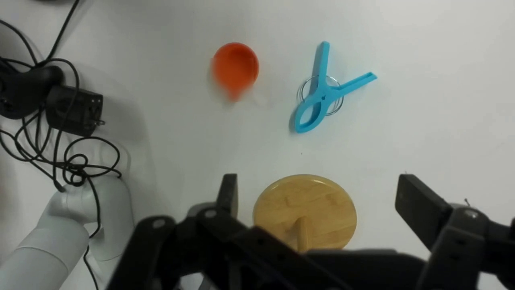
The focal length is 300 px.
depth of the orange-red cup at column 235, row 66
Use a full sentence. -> The camera is separated from the orange-red cup at column 235, row 66 by 36.4 centimeters.
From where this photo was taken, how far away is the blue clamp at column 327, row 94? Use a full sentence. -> The estimated depth of the blue clamp at column 327, row 94 from the camera is 38.1 centimeters.
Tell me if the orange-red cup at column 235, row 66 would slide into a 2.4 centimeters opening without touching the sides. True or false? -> False
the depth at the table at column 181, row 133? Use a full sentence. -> The camera is separated from the table at column 181, row 133 by 44.3 centimeters.
